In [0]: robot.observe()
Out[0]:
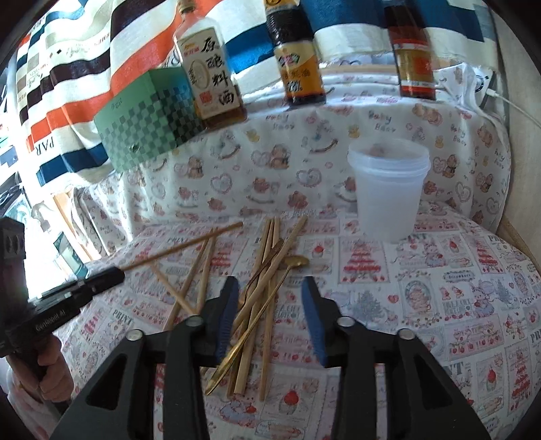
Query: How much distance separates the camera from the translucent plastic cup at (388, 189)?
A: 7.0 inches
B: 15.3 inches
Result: A
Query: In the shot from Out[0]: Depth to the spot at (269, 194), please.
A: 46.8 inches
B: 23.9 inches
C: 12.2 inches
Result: C
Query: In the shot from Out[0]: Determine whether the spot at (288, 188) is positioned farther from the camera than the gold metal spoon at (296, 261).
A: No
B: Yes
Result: B
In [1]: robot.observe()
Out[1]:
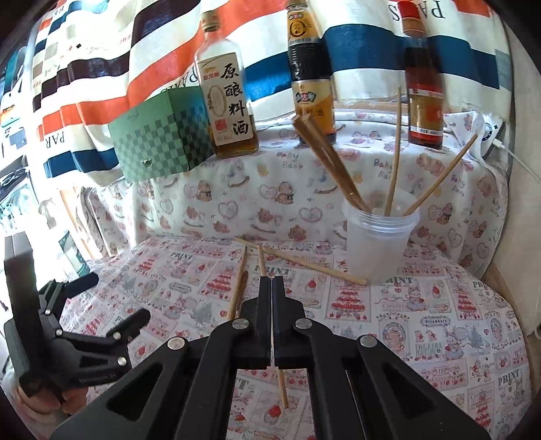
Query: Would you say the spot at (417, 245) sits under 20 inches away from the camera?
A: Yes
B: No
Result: A
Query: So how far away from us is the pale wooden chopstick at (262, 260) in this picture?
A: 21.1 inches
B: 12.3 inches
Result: B
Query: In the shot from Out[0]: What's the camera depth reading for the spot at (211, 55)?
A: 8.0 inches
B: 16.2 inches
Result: A
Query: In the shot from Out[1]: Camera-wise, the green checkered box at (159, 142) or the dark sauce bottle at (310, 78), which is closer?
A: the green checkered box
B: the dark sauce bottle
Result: B
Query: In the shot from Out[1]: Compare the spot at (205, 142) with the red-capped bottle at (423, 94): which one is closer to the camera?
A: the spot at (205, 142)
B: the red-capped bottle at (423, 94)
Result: B
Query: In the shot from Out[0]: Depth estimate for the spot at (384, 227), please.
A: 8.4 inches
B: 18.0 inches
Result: A
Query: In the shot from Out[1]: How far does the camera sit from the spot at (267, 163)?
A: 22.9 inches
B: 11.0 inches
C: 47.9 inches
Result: B
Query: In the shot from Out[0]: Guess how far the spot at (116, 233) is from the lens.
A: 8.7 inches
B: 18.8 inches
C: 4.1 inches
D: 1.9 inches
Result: B
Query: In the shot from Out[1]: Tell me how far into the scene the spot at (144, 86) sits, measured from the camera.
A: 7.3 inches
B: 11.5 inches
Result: B
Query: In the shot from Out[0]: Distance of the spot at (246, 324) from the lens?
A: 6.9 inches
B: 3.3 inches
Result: A
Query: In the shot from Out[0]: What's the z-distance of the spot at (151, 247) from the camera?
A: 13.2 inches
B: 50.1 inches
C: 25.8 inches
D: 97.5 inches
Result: A
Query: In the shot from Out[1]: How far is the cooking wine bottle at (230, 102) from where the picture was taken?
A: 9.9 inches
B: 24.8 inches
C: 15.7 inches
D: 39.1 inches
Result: A
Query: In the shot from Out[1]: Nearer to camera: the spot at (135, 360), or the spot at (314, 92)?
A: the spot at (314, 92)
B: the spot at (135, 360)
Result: B
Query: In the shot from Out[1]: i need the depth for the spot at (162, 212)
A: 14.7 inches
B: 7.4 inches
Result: A
